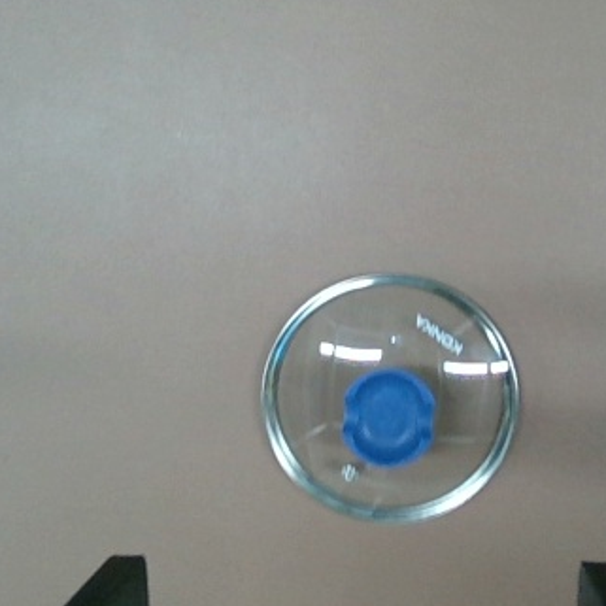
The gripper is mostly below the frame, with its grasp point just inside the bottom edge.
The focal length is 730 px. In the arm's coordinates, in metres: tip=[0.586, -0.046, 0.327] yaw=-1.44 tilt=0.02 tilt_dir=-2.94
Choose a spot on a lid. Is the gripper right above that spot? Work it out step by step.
Lid: pixel (389, 384)
Spot straight below the gripper: (393, 380)
Error right in the image: about -0.002 m
Error up in the image: about -0.002 m
Image right, in the arm's axes = (cos(yaw), sin(yaw)) = (cos(-1.44), sin(-1.44)) = (0.130, -0.991)
Image up, in the arm's axes = (-sin(yaw), cos(yaw)) = (0.991, 0.130)
Move = error right * image right + error up * image up = -0.002 * (0.130, -0.991) + (-0.002) * (0.991, 0.130) = (-0.002, 0.002) m
New position = tip + move = (0.586, -0.046) + (-0.002, 0.002) = (0.584, -0.044) m
Length of the move = sqrt((-0.002)^2 + 0.002^2) = 0.003 m
Lined up (within 0.02 m)? 0.003 < 0.02, so yes
